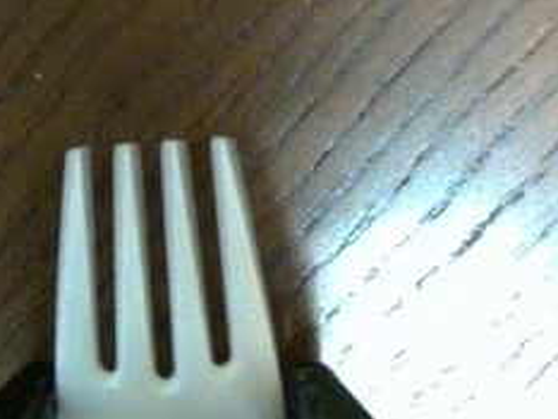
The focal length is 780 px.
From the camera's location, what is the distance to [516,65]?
8.2 cm

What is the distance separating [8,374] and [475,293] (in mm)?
56

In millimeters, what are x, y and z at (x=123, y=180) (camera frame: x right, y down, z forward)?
(-17, -3, 82)

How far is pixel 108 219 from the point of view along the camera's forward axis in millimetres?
85

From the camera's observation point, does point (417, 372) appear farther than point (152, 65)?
Yes

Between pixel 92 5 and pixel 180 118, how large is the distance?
1.5 centimetres

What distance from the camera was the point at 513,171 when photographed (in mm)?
87

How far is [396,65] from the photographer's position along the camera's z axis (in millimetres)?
81

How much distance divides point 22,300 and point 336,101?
42 mm

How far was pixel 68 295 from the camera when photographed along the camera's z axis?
8.6 centimetres

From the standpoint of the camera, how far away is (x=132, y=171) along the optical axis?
8.2cm

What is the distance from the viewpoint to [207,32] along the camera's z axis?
0.077 metres

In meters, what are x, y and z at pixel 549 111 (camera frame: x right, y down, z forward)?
(0.028, -0.010, 0.085)

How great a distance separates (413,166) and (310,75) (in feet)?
0.051

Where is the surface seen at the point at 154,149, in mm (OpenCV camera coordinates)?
(-13, -6, 82)

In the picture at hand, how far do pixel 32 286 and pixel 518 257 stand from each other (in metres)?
0.055

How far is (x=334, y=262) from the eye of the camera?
0.296 ft

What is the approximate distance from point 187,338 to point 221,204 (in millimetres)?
15

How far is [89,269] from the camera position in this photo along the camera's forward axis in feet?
0.279
